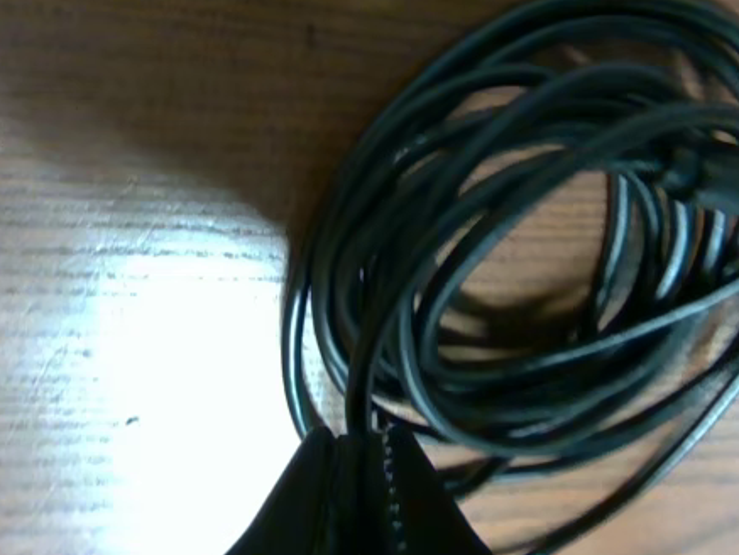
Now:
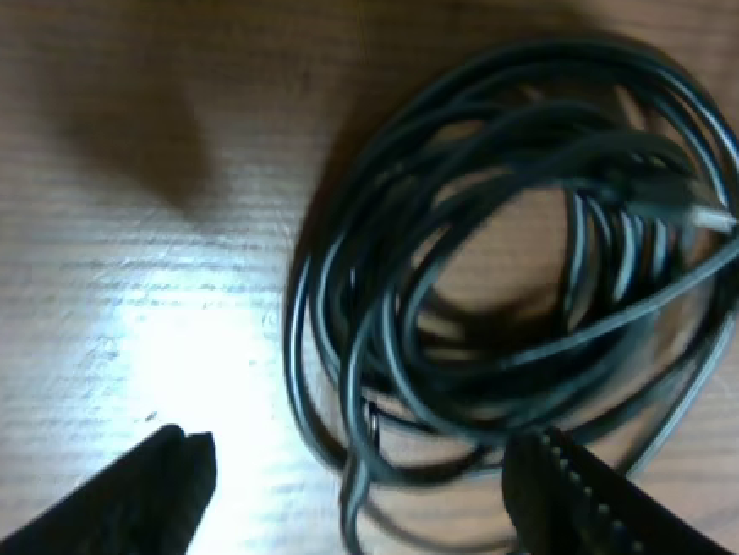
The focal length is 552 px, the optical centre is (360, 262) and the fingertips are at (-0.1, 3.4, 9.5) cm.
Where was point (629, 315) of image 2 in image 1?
[674, 315]
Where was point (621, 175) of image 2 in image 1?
[691, 156]
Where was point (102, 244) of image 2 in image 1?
[71, 227]
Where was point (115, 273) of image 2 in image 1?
[88, 260]
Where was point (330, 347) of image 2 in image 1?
[335, 349]
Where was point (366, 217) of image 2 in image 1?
[381, 200]
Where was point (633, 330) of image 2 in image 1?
[677, 331]
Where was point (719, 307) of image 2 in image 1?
out of view
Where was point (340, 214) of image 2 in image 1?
[350, 195]
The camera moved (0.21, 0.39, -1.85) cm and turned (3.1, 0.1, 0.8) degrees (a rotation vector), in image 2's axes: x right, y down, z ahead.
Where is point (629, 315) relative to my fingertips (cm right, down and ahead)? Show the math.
Same point in image 1: (674, 315)
Lens distortion: small
Corrected for the turn = (674, 315) rotated by (-3.1, -0.1, -0.8) degrees = (676, 341)
Disparity in x = 676 − 629 = 47 px
Pixels from centre = 676 − 360 = 316 px
Depth = (focal length × move right − pixels from centre × move ahead) / disparity = (552 × 0.21 − 316 × (-1.85)) / 47 = (115.92 − (-584.6)) / 47 = 700.52 / 47 = 14.9 cm
Right of the camera = (x − centre x) × depth / focal length = (629 − 360) × 14.9 / 552 = 7.3 cm
Down from the camera = (y − centre y) × depth / focal length = (315 − 262) × 14.9 / 552 = 1.4 cm
Offset = (right, down, depth) − fingertips = (7.3, 1.4, 14.9) − (-0.1, 3.4, 9.5) = (7.4, -2.0, 5.4) cm
Between the fingers? no
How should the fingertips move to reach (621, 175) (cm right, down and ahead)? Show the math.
Same point in image 1: (691, 156)
Lens distortion: small
Corrected for the turn = (691, 156) rotated by (-3.1, -0.1, -0.8) degrees = (685, 182)
Disparity in x = 685 − 621 = 64 px
Pixels from centre = 685 − 360 = 325 px
Depth = (focal length × move right − pixels from centre × move ahead) / disparity = (552 × 0.21 − 325 × (-1.85)) / 64 = (115.92 − (-601.25)) / 64 = 717.17 / 64 = 11.2 cm
Right of the camera = (x − centre x) × depth / focal length = (621 − 360) × 11.2 / 552 = 5.3 cm
Down from the camera = (y − centre y) × depth / focal length = (175 − 262) × 11.2 / 552 = -1.8 cm
Offset = (right, down, depth) − fingertips = (5.3, -1.8, 11.2) − (-0.1, 3.4, 9.5) = (5.4, -5.2, 1.7) cm
Between the fingers? no
